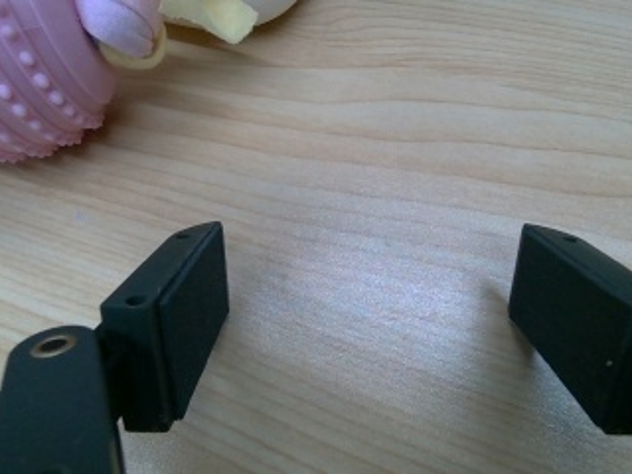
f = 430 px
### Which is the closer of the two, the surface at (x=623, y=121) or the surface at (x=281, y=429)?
the surface at (x=281, y=429)

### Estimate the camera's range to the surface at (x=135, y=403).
around 6.4 centimetres

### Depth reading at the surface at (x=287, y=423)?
around 9.2 centimetres

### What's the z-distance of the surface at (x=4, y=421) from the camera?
around 4.6 centimetres

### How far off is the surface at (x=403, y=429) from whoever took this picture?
around 9.0 centimetres

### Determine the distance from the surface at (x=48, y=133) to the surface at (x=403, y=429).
around 10.9 centimetres

